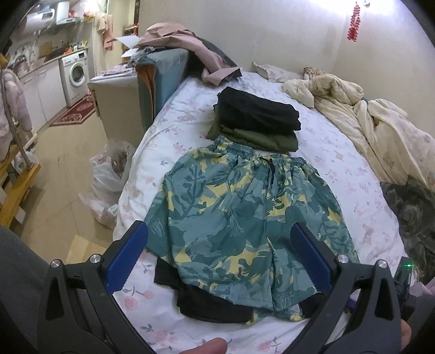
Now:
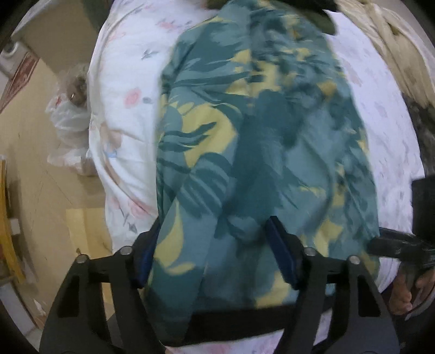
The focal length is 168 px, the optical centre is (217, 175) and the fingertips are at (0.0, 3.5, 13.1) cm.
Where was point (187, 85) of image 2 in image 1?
[171, 183]
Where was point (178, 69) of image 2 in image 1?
[171, 175]
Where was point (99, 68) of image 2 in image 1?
[139, 159]
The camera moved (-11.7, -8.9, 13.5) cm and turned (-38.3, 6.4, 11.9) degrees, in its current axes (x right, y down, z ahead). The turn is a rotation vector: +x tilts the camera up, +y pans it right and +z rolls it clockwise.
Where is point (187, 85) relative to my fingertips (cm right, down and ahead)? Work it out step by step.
Match in image 1: (171, 183)
Lens distortion: large, but it mostly cancels out here
With the camera's turn undone = (171, 183) rotated by (38.3, -6.4, -11.9) degrees = (127, 69)
Parallax in x = 127 − 187 = -60 px
Pixels from centre = 127 − 217 = -90 px
Depth = (focal length × move right − pixels from centre × move ahead) / parallax = (168 × (-11.7) − (-90) × 13.5) / (-60) = (-1965.6 − (-1215)) / (-60) = -750.6 / (-60) = 12.5 cm
Right of the camera ≈ -2.5 cm
Down from the camera ≈ -7.6 cm
Offset = (right, down, depth) − fingertips = (-2.5, -7.6, 12.5) − (0.0, 3.5, 13.1) = (-2.5, -11.1, -0.6) cm
Between the fingers? no
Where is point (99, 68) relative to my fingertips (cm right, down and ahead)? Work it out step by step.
Match in image 1: (139, 159)
Lens distortion: too large to triangulate
Depth ≈ 14.5 cm
Right of the camera ≈ -15.5 cm
Down from the camera ≈ -14.1 cm
Offset = (right, down, depth) − fingertips = (-15.5, -14.1, 14.5) − (0.0, 3.5, 13.1) = (-15.5, -17.6, 1.4) cm
Between the fingers? no
